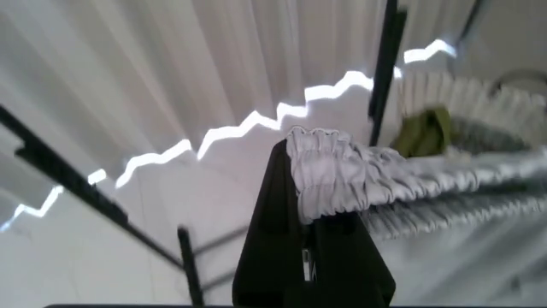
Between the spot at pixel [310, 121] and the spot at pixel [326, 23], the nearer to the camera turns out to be the spot at pixel [326, 23].
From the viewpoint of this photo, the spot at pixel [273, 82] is 4.4 feet away.
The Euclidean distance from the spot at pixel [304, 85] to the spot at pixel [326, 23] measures 1.0 feet.
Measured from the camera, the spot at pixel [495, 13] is 4.1 feet away.
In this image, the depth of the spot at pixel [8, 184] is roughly 3.8 feet.
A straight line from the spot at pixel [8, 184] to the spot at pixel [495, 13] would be 7.5 feet long.
